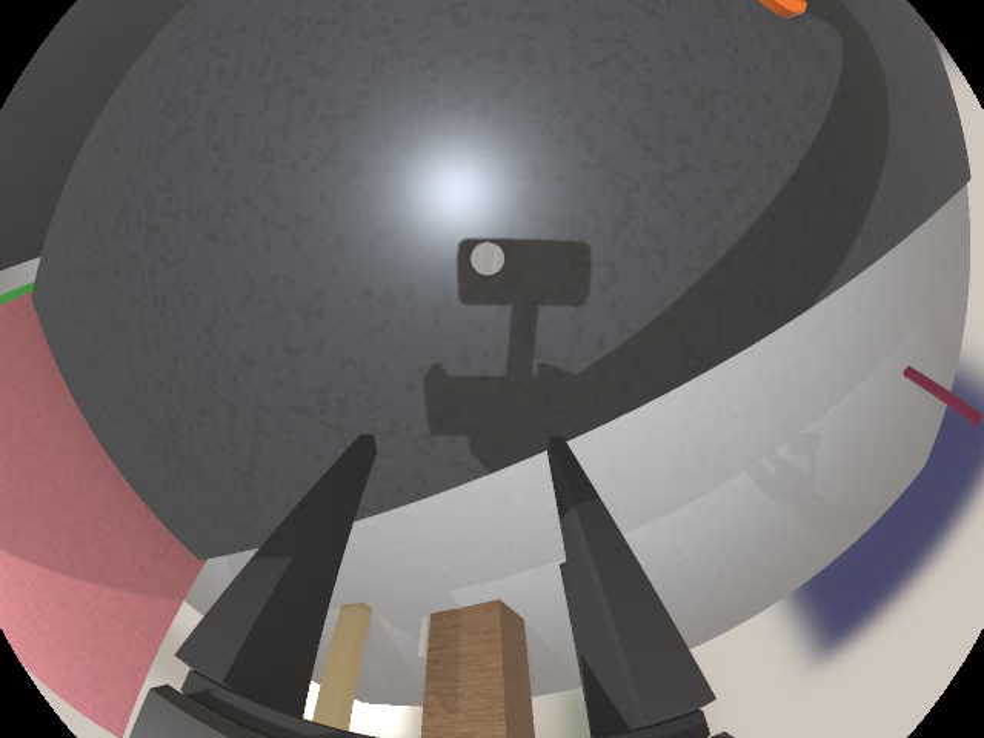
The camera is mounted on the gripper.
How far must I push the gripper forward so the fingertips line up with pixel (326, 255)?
13.5 cm

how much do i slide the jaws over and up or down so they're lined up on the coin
right 1.0 cm / up 5.3 cm

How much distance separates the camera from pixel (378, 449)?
28.8 cm

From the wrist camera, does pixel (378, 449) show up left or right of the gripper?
left

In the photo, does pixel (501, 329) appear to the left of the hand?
nope

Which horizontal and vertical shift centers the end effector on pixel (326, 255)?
left 10.6 cm / up 6.2 cm

